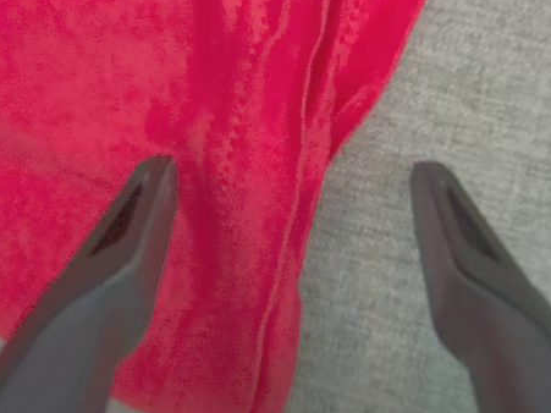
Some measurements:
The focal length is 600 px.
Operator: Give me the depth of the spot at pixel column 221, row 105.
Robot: 10.7 cm.
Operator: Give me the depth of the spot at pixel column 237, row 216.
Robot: 11.1 cm.
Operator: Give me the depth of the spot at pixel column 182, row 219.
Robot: 11.3 cm.
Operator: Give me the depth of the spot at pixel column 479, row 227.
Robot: 9.0 cm.
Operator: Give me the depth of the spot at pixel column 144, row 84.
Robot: 11.1 cm.
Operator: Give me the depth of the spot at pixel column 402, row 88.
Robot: 11.1 cm.
